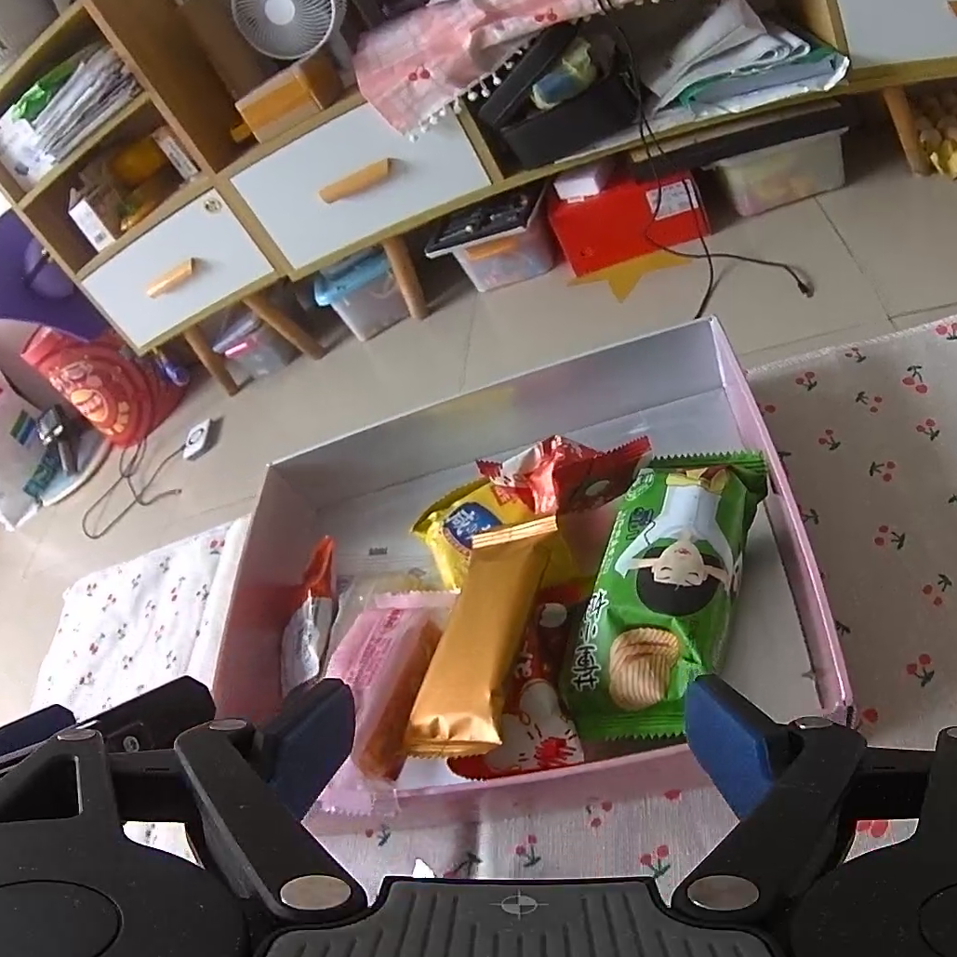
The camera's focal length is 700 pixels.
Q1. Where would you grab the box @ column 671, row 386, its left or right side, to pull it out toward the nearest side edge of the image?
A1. Right

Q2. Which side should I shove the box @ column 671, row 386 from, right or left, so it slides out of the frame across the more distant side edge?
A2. Right

